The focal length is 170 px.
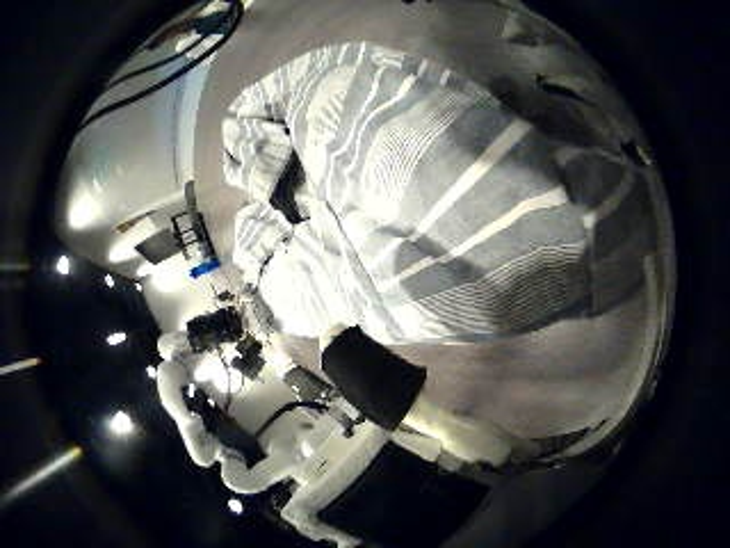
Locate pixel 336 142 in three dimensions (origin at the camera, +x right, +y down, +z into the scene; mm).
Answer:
(-12, -67, 78)

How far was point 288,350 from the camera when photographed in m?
0.629

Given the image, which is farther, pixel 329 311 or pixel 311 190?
pixel 329 311

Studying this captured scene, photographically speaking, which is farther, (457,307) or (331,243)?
(331,243)

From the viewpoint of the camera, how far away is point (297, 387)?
1.549 m

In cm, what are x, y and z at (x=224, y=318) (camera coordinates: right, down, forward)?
(-34.2, 12.5, 35.8)

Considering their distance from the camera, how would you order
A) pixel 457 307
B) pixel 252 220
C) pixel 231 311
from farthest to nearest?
1. pixel 231 311
2. pixel 252 220
3. pixel 457 307

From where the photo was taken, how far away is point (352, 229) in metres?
0.100

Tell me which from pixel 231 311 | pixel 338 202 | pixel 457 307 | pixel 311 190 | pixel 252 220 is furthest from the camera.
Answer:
pixel 231 311

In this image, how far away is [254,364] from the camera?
1.173 ft

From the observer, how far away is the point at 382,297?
0.324ft

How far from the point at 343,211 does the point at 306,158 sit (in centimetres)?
4.9

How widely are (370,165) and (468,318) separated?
0.234 ft

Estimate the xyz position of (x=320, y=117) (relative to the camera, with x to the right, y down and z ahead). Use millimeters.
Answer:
(-21, -82, 72)

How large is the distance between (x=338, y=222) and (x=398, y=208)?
55 mm

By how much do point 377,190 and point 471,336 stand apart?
7.3 cm

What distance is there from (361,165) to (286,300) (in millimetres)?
295

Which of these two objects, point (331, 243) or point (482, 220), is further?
point (331, 243)

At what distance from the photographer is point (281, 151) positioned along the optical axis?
0.120 m

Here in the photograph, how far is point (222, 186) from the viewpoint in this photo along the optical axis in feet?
1.160

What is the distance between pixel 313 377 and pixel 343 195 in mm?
2052

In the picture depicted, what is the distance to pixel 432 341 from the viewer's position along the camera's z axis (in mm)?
84

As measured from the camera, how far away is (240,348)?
0.365 metres
